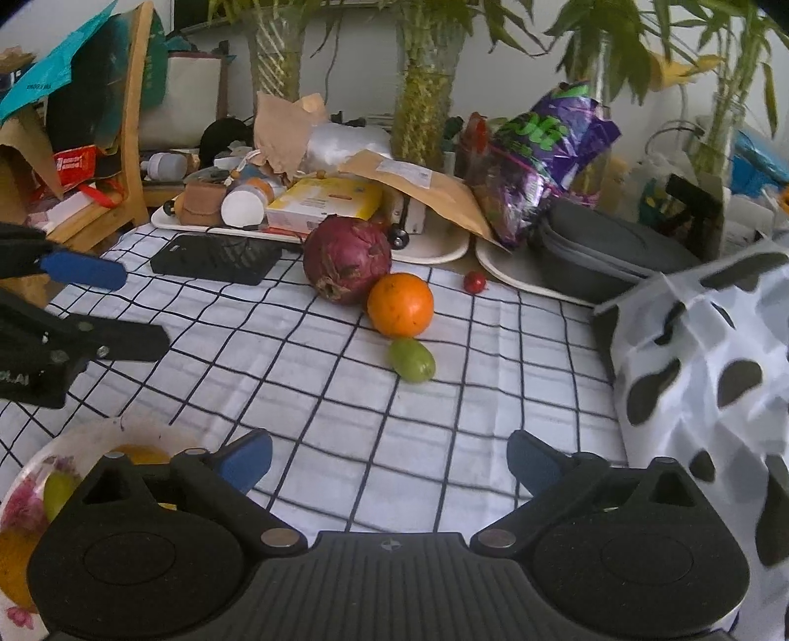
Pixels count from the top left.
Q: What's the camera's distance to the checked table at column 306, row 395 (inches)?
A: around 10 inches
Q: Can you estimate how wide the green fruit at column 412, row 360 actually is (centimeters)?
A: around 3 centimeters
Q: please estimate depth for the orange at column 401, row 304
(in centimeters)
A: around 27 centimeters
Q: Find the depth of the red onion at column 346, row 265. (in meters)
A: around 0.28 meters
